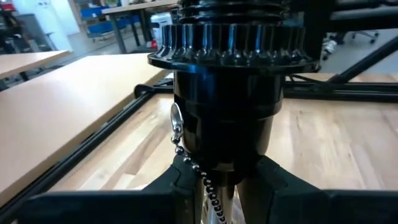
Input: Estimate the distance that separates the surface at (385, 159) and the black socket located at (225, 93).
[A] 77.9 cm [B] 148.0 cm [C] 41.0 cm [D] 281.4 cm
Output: C
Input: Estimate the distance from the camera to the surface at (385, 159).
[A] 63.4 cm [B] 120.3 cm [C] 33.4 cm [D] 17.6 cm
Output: C
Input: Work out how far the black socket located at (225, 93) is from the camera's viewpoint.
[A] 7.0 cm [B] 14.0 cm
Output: A
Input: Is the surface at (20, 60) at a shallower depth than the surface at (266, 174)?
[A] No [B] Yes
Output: A
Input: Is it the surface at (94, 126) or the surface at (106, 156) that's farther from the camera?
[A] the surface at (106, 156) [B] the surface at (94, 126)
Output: B
